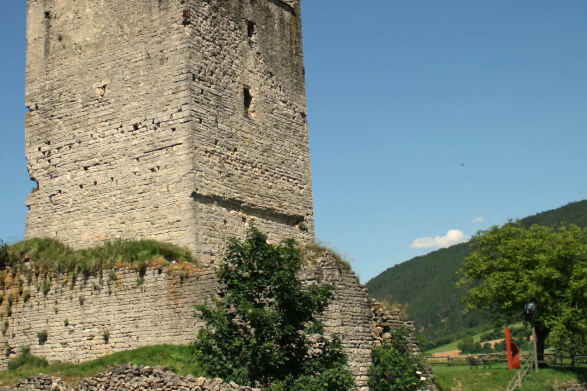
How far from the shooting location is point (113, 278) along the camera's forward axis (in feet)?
61.3

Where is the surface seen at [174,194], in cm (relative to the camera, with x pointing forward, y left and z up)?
(1979, 294, 3)

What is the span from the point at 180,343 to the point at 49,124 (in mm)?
8498

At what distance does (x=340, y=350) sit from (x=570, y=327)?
18975 mm

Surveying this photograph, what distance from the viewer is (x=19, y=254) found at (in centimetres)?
2120

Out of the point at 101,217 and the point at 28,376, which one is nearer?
the point at 28,376

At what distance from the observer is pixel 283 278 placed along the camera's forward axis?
16.4m

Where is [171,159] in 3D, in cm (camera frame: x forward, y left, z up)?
(1999, 304, 91)

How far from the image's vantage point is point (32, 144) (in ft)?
74.4

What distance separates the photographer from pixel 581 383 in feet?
97.2

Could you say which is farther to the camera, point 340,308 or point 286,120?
point 286,120

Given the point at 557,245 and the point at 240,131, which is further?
the point at 557,245

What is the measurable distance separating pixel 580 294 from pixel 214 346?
2307 centimetres

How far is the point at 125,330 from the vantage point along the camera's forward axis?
1829cm

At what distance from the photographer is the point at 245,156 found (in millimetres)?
21629

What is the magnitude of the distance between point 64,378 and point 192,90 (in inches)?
303

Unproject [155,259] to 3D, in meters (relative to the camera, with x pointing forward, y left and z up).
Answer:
(18.26, 3.13, -1.43)

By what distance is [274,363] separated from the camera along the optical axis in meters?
15.7

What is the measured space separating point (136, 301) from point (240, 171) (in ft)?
15.9

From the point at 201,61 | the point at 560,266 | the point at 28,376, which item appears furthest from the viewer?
the point at 560,266

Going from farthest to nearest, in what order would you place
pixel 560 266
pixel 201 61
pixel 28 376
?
pixel 560 266 → pixel 201 61 → pixel 28 376

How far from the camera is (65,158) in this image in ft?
72.1

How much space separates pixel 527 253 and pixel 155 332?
72.6ft
